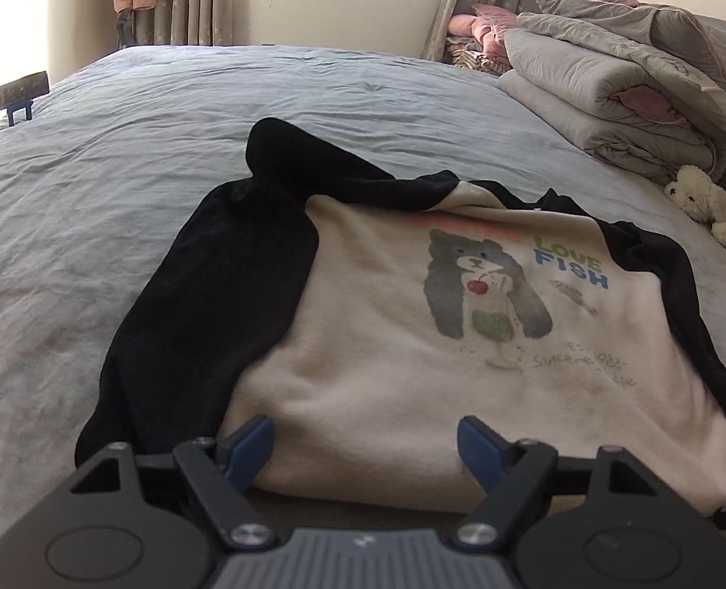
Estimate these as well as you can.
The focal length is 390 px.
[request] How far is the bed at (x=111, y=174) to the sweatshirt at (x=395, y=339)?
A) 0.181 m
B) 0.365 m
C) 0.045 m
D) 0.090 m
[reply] B)
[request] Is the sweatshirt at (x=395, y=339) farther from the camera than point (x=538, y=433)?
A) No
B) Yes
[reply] B)
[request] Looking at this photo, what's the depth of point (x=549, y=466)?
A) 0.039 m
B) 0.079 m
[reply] B)
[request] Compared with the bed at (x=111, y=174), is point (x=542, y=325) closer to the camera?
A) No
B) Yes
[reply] B)
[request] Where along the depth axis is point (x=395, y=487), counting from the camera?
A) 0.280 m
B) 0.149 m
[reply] B)
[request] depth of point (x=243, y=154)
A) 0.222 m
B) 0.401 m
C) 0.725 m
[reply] B)
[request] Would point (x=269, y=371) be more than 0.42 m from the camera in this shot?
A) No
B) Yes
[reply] A)
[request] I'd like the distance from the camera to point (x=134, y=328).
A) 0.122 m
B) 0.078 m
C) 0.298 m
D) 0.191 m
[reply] D)
